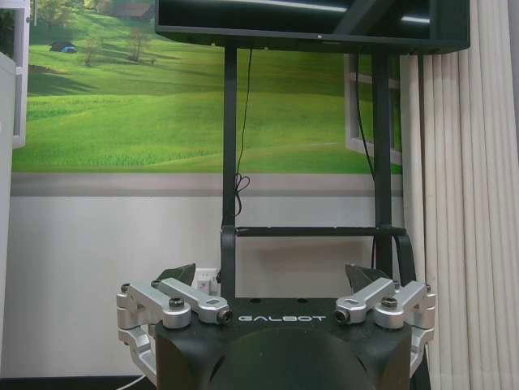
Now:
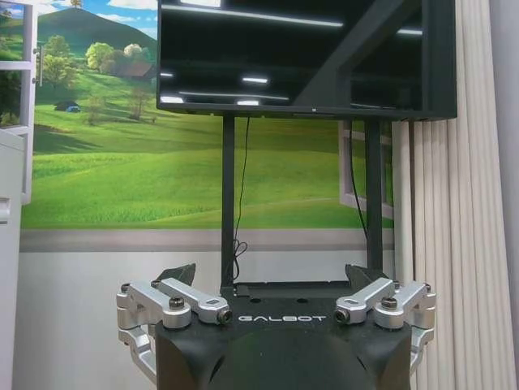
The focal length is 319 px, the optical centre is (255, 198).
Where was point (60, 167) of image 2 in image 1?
[55, 109]
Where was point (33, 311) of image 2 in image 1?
[27, 258]
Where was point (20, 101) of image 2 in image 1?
[14, 41]
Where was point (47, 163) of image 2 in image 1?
[42, 105]
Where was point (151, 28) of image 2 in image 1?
out of view
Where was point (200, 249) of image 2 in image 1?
[201, 195]
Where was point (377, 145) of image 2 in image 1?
[385, 85]
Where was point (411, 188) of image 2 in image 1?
[421, 127]
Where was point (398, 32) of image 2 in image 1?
out of view
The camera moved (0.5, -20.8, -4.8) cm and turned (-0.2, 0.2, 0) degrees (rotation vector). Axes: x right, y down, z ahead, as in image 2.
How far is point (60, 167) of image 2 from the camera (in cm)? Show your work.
Same point in image 1: (55, 109)
Lens distortion: small
Corrected for the turn = (55, 109) rotated by (0.2, -0.2, 0) degrees = (53, 108)
Shift in y = 108 − 167 = -59 px
Pixels from centre = 108 − 198 = -90 px
Depth = (focal length × move down − pixels from centre × move ahead) / shift = (319 × (-20.8) − (-90) × (-4.8)) / (-59) = (-6635.2 − 432) / (-59) = -7067.2 / (-59) = 119.8 cm
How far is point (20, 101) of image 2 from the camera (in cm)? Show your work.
Same point in image 1: (14, 41)
Lens distortion: small
Corrected for the turn = (14, 41) rotated by (0.2, -0.2, 0) degrees = (12, 39)
Shift in y = 39 − 101 = -62 px
Pixels from centre = 39 − 198 = -159 px
Depth = (focal length × move down − pixels from centre × move ahead) / shift = (319 × (-20.8) − (-159) × (-4.8)) / (-62) = (-6635.2 − 763.2) / (-62) = -7398.4 / (-62) = 119.3 cm
